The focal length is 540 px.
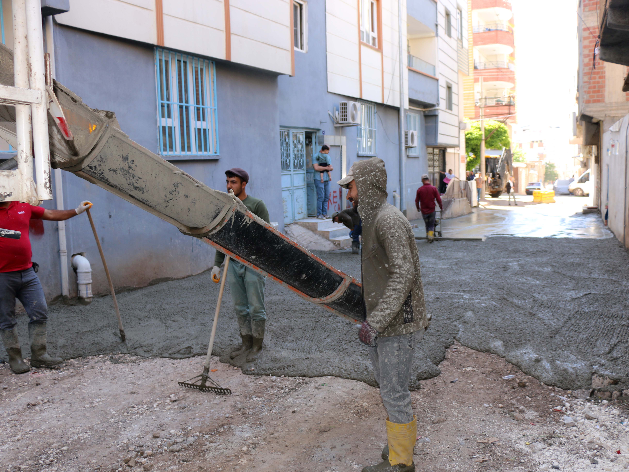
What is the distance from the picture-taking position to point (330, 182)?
14673 millimetres

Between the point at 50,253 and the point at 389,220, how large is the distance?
5.84 metres

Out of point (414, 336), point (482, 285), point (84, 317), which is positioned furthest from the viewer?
point (482, 285)

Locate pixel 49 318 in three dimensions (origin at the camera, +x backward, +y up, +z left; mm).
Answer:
(-6716, -1004, 3230)

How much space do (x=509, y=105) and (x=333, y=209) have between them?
95.6 feet

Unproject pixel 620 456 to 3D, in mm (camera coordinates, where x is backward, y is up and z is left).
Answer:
(-3392, -1398, -1942)

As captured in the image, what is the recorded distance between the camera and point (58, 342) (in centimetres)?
585

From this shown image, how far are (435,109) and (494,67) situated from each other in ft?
92.8

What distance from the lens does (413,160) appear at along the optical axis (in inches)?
805

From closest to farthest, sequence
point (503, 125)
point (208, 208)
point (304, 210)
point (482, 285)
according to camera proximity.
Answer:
point (208, 208) < point (482, 285) < point (304, 210) < point (503, 125)

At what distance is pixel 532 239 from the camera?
1329cm

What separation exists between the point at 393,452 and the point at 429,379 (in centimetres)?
163

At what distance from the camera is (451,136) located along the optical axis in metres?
23.9

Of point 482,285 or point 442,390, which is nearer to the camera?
point 442,390

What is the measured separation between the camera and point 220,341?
18.9 ft

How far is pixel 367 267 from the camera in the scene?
317cm

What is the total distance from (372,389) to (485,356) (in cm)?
138

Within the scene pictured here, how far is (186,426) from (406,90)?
16.7 m

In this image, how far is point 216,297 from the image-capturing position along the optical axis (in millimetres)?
7868

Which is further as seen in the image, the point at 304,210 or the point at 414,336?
the point at 304,210

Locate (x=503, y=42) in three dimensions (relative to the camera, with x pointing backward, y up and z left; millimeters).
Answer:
(-45377, 16308, -15985)

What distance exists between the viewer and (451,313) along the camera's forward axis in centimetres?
655

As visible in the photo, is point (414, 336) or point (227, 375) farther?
point (227, 375)
